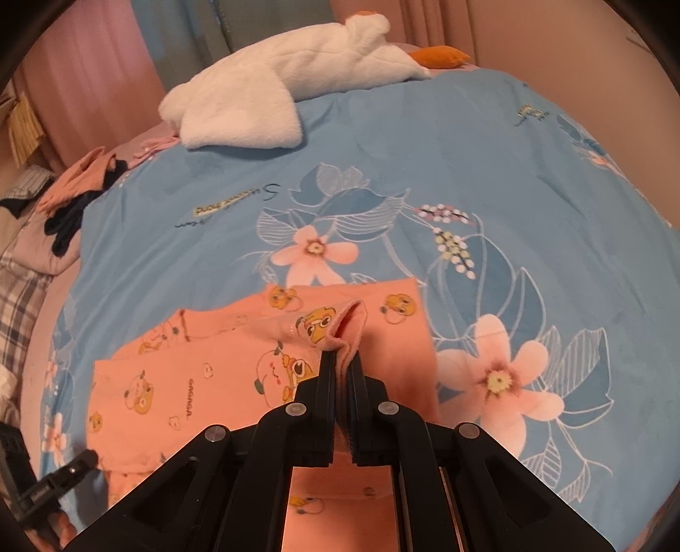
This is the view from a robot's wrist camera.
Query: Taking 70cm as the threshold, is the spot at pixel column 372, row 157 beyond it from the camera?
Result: No
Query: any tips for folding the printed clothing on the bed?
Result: Pinch a single edge gently, fold it over slowly and keep the fabric flat so it doesn't bunch up.
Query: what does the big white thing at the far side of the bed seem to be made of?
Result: It looks like soft, fluffy plush fabric.
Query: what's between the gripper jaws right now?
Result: a pinched fold of peach printed fabric
